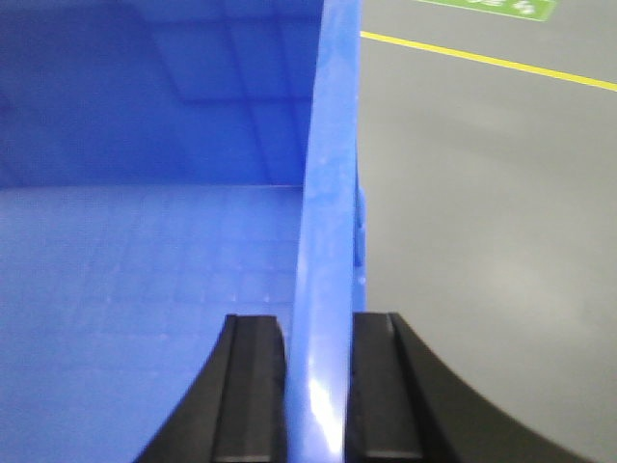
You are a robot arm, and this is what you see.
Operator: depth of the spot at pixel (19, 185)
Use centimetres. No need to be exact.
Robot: Around 42 centimetres
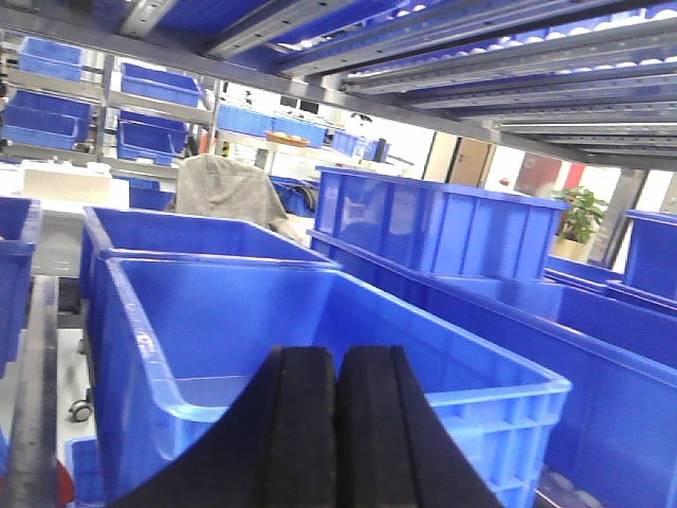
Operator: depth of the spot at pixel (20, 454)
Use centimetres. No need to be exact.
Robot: Around 45 centimetres
